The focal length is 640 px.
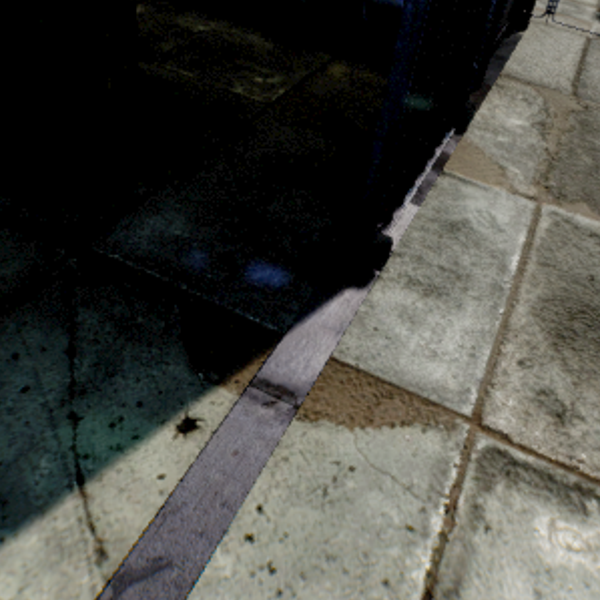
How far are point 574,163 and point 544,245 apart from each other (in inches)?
101

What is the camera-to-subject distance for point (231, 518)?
16.7 feet

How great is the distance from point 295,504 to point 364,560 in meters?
0.63

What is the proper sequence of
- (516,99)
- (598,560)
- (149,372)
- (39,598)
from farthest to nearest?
(516,99) → (149,372) → (598,560) → (39,598)

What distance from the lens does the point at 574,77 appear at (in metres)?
12.4

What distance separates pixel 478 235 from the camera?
7999mm

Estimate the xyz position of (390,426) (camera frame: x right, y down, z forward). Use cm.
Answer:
(81, 105, 585)

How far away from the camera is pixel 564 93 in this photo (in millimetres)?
11730

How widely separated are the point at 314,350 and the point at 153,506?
1.94m

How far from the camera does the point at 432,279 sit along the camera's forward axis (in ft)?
23.9

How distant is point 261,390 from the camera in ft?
19.4

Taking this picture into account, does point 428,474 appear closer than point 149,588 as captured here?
No

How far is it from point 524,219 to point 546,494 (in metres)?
4.01

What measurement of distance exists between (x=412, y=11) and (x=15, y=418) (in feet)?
15.2

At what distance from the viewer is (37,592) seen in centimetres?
469

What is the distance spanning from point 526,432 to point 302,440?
2.04m

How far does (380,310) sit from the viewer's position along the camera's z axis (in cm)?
686

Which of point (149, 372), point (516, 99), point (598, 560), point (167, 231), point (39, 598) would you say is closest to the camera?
point (39, 598)

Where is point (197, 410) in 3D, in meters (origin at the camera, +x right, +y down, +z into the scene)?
(-0.83, 0.87, 5.77)

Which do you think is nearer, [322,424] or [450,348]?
[322,424]

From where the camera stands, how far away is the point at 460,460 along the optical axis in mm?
5689

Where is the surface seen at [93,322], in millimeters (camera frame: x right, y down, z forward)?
(-1903, 148, 6324)

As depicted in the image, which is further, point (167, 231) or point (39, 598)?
point (167, 231)
